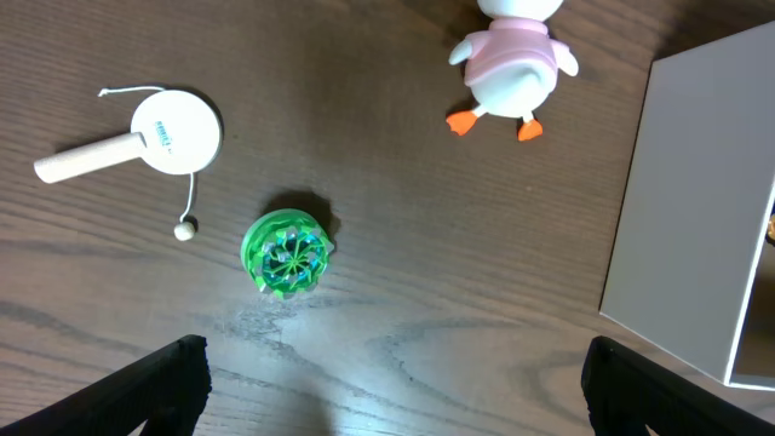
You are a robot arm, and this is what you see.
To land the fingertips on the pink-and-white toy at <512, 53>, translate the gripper 68mm to the right, 59mm up and 167mm forward.
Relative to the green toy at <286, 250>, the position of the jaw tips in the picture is lower.
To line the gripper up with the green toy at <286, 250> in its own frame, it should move 61mm to the left and 45mm down.
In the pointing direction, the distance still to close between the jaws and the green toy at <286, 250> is 126mm.
